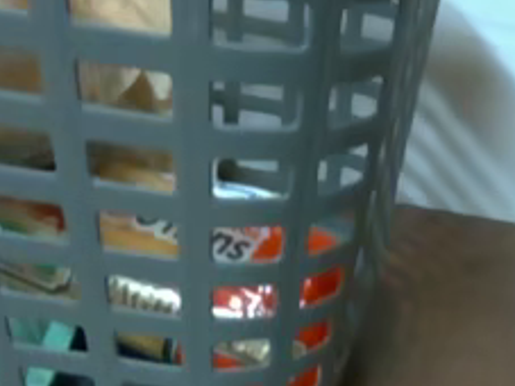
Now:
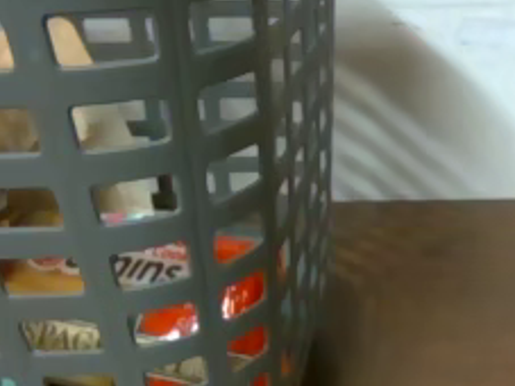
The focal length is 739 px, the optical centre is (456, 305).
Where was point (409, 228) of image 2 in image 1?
[450, 239]
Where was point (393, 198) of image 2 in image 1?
[439, 208]
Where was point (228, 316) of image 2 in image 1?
[302, 306]
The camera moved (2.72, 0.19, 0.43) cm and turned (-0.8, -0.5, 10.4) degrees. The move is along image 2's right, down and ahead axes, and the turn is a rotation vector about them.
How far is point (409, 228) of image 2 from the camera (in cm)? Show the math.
Match in image 1: (450, 239)
Lens distortion: small
With the camera's turn undone = (450, 239) rotated by (0.8, 0.5, -10.4) degrees = (444, 230)
Disparity in x = 444 − 409 = 35 px
Pixels from centre = 444 − 456 = -12 px
Depth = (focal length × move right − pixels from centre × move ahead) ÷ disparity = (739 × 2.72 − (-12) × 0.43) ÷ 35 = (2010.08 − (-5.16)) ÷ 35 = 2015.24 ÷ 35 = 57.6 cm
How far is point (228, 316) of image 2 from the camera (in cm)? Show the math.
Match in image 1: (302, 306)
Lens distortion: small
With the camera's turn undone = (302, 306) rotated by (0.8, 0.5, -10.4) degrees = (310, 323)
Disparity in x = 310 − 228 = 82 px
Pixels from centre = 310 − 456 = -146 px
Depth = (focal length × move right − pixels from centre × move ahead) ÷ disparity = (739 × 2.72 − (-146) × 0.43) ÷ 82 = (2010.08 − (-62.78)) ÷ 82 = 2072.86 ÷ 82 = 25.3 cm
